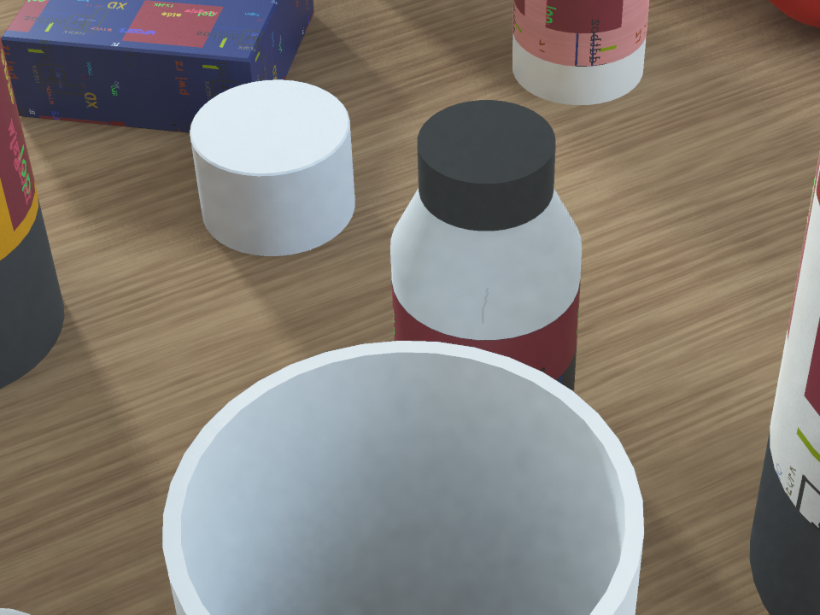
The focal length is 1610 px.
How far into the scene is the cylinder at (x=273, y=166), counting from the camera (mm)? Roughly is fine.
450 millimeters
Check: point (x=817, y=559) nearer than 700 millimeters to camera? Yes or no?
yes
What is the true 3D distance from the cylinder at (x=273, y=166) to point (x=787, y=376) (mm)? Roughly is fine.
172 millimeters
